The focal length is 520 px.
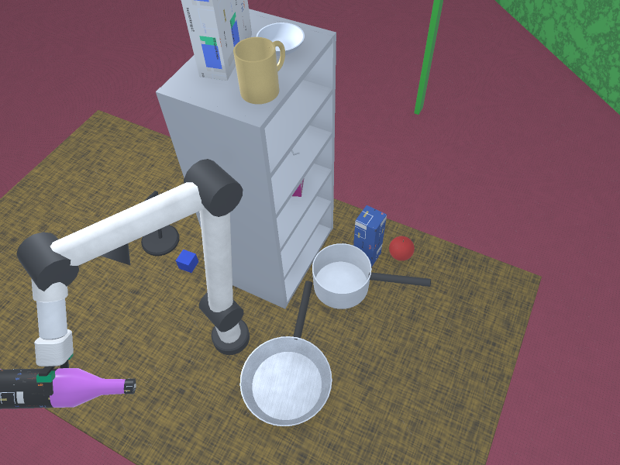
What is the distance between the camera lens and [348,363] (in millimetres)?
1421

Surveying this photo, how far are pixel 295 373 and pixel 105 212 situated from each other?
868 mm

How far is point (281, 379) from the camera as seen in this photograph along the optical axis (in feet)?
4.577

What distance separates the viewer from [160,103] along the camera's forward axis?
103.6 centimetres

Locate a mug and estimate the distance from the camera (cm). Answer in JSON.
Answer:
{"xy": [259, 73], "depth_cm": 93.0}

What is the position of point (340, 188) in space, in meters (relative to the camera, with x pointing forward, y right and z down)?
(2.929, 0.173, -0.247)

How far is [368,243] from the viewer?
4.940ft

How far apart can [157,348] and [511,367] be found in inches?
38.43

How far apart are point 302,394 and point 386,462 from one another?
0.265 metres

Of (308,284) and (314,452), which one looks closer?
(314,452)

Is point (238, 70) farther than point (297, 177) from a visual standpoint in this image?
No

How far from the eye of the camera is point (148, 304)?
154.5cm

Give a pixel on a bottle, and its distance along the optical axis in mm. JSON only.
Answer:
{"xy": [64, 387], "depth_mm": 1013}

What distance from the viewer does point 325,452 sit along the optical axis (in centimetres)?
128.7

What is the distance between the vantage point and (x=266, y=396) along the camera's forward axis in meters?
1.369

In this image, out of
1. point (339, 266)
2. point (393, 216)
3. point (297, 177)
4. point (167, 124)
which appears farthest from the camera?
point (393, 216)

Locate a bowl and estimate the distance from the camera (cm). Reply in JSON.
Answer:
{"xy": [284, 34], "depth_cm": 110.0}

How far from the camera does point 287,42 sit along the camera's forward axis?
1.094m

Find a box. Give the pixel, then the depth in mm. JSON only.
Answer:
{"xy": [370, 232], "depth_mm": 1461}

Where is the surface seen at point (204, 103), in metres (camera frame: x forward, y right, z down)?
(0.991, -0.202, -0.246)

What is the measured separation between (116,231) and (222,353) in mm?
584
